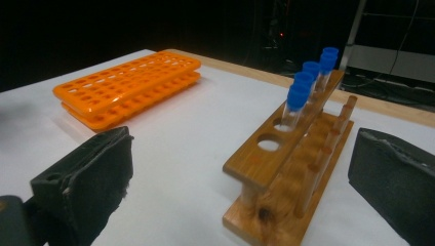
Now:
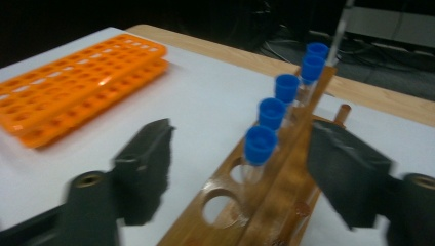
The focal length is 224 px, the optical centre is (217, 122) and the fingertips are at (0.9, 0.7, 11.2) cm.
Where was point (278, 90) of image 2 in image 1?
[305, 69]
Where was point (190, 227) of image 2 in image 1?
[250, 149]
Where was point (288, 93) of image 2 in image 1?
[313, 73]
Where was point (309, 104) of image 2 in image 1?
[324, 91]
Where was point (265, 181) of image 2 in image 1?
[299, 130]
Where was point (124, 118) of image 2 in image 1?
[166, 113]
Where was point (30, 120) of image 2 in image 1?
[98, 105]
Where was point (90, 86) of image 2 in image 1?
[142, 85]
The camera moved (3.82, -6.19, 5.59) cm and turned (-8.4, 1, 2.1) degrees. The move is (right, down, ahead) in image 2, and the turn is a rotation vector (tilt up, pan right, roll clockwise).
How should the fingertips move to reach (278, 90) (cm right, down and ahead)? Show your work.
Match in image 1: (305, 69)
Lens distortion: small
Without the rotation = (305, 69) rotated by (8.4, -1, -2.1) degrees = (302, 30)
Disparity in y = 30 - 90 = -60 px
Pixels from centre = 30 - 122 = -92 px
Depth = (focal length * move down - pixels from centre * move ahead) / disparity = (224 * (-6.19) - (-92) * 5.59) / (-60) = (-1386.56 - (-514.28)) / (-60) = -872.28 / (-60) = 14.5 cm
Right of the camera = (x - centre x) * depth / focal length = (278 - 217) * 14.5 / 224 = 3.9 cm
Down from the camera = (y - centre y) * depth / focal length = (90 - 122) * 14.5 / 224 = -2.1 cm
Offset = (right, down, depth) - fingertips = (3.9, -2.1, 14.5) - (0.9, 0.7, 11.2) = (3.0, -2.8, 3.3) cm
Between the fingers? no
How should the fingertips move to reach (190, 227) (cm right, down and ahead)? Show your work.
Match in image 1: (250, 149)
Lens distortion: small
Without the rotation = (250, 149) rotated by (8.4, -1, -2.1) degrees = (246, 115)
Disparity in y = 115 - 227 = -112 px
Pixels from centre = 115 - 122 = -7 px
Depth = (focal length * move down - pixels from centre * move ahead) / disparity = (224 * (-6.19) - (-7) * 5.59) / (-112) = (-1386.56 - (-39.13)) / (-112) = -1347.43 / (-112) = 12.0 cm
Right of the camera = (x - centre x) * depth / focal length = (190 - 217) * 12.0 / 224 = -1.4 cm
Down from the camera = (y - centre y) * depth / focal length = (227 - 122) * 12.0 / 224 = 5.6 cm
Offset = (right, down, depth) - fingertips = (-1.4, 5.6, 12.0) - (0.9, 0.7, 11.2) = (-2.3, 4.9, 0.8) cm
Between the fingers? no
